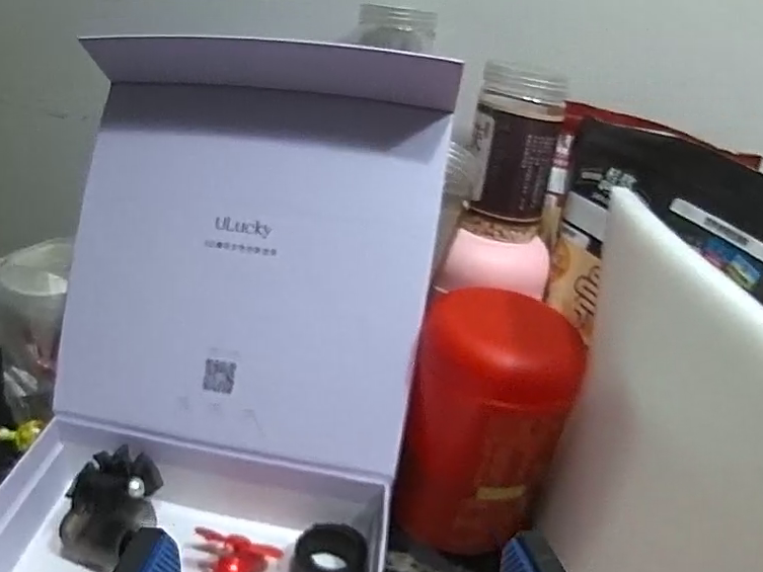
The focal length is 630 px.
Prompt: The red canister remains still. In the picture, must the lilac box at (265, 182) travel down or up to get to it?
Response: Down

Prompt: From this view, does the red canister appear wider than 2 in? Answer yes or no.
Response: Yes

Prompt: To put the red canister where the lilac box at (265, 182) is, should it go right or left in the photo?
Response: Left

